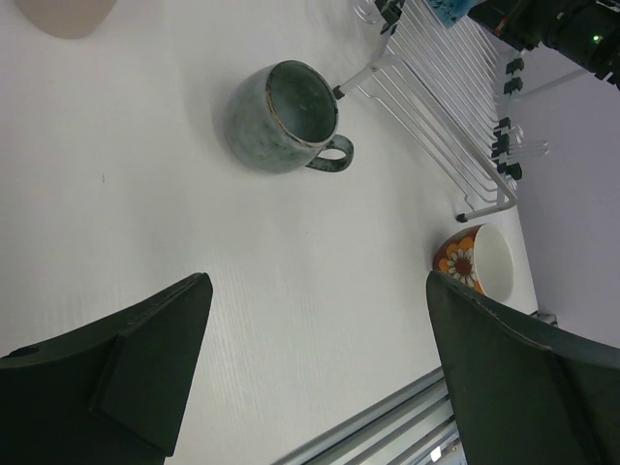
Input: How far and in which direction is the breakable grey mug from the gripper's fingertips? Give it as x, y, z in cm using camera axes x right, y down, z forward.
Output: (-2.4, -9.9, 16.7)
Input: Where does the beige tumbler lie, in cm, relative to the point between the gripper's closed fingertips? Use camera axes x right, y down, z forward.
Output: (-18.2, -17.4, 12.1)
